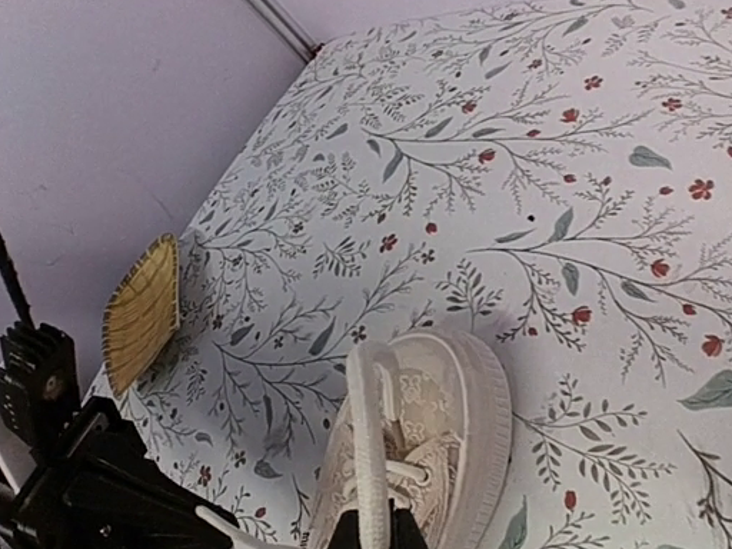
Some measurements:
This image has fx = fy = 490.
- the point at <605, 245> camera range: 0.27 m
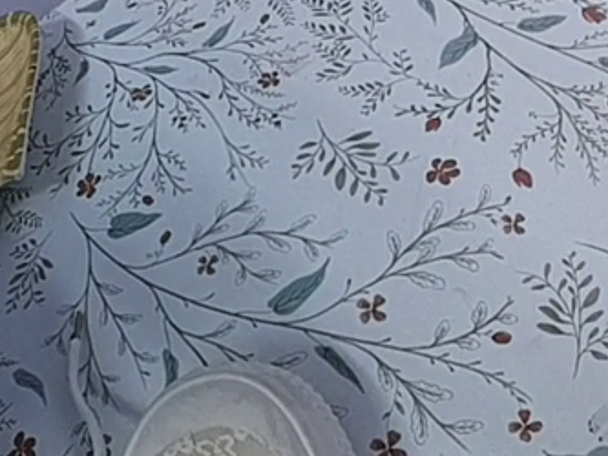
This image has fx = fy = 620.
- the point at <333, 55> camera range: 0.37 m
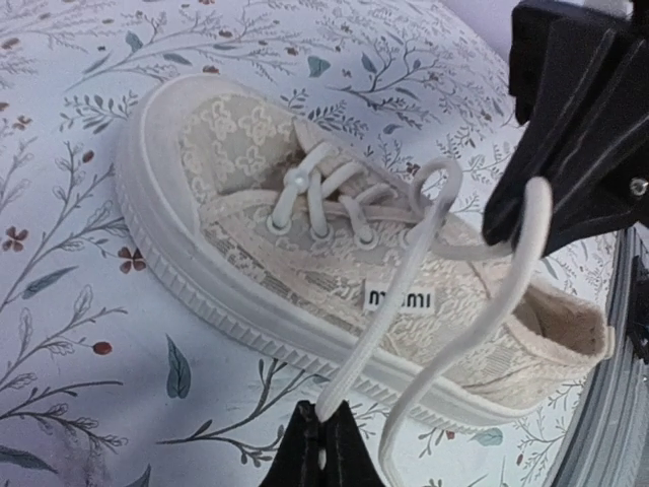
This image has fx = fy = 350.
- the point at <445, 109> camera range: 0.31 m
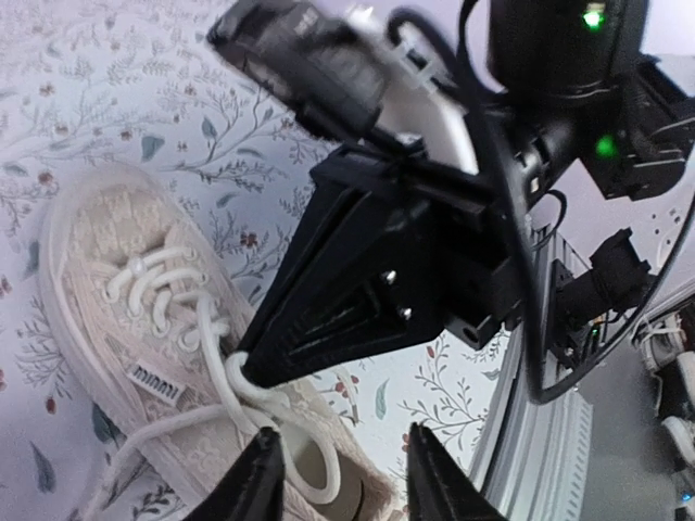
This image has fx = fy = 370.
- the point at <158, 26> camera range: 0.36 m
